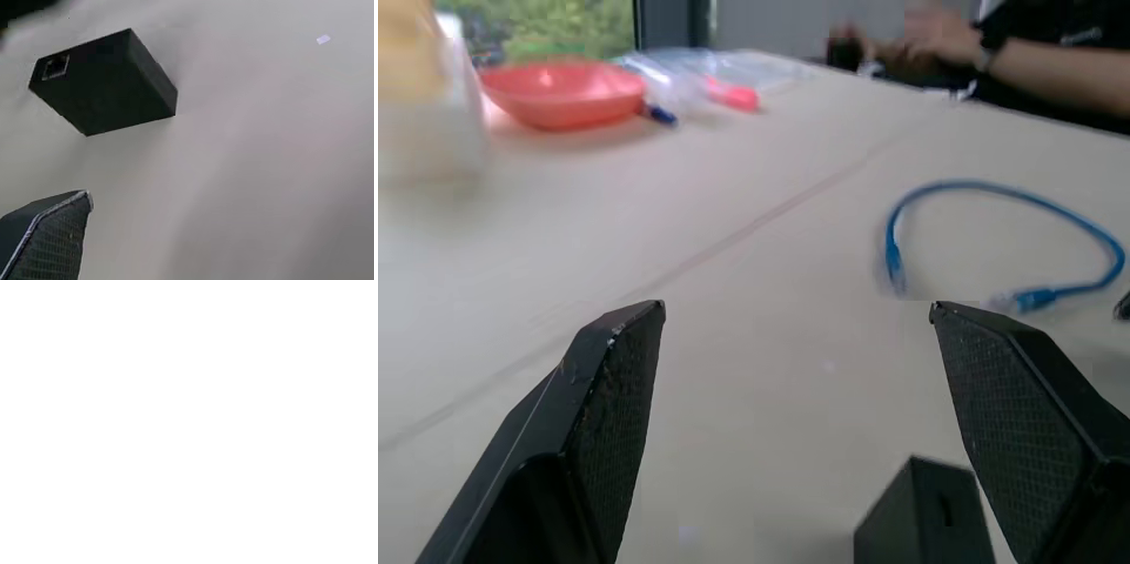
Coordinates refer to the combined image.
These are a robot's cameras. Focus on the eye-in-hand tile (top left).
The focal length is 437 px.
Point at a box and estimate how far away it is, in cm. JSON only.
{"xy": [105, 83], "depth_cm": 19.7}
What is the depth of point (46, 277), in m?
0.075
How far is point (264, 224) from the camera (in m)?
0.152
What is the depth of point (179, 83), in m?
0.216
